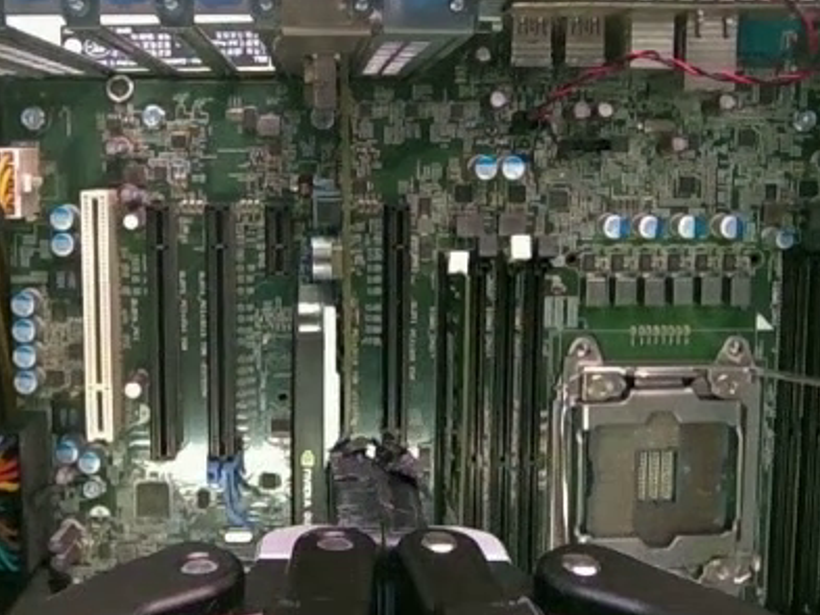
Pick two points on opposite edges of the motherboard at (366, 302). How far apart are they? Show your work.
Physical size ≈ 27.2 cm
Opposite edges: (13, 302), (783, 302)
Size in the image = 783 - 13 = 770 px
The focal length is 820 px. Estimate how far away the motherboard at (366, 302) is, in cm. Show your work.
Depth = focal length * physical size / size in the image = 820 * 27.2 / 770 = 29.0 cm
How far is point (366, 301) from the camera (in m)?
0.289
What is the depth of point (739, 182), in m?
0.290
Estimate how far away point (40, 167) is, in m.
0.284
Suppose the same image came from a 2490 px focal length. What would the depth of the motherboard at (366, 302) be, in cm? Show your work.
Depth = focal length * physical size / size in the image = 2490 * 27.2 / 770 = 88.0 cm
